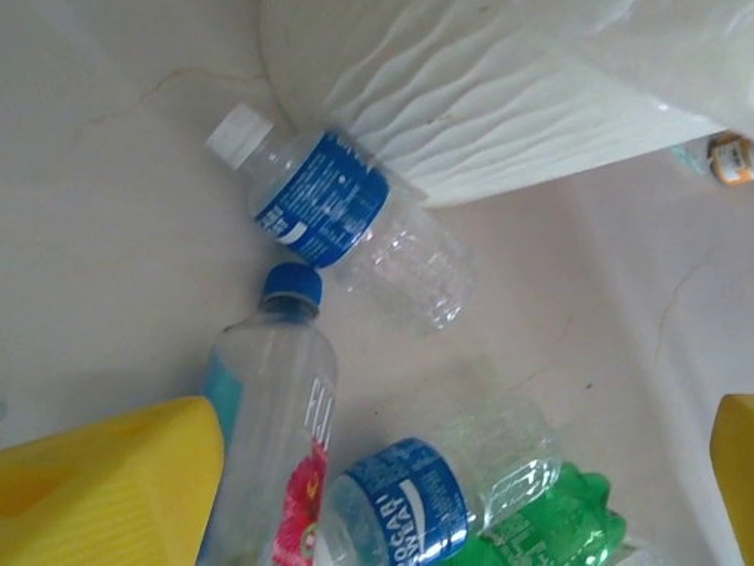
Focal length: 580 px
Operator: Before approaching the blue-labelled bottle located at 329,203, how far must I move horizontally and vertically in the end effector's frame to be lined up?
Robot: Left 66 mm / down 51 mm.
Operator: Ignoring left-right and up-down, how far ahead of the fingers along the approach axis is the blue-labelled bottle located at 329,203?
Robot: 194 mm.
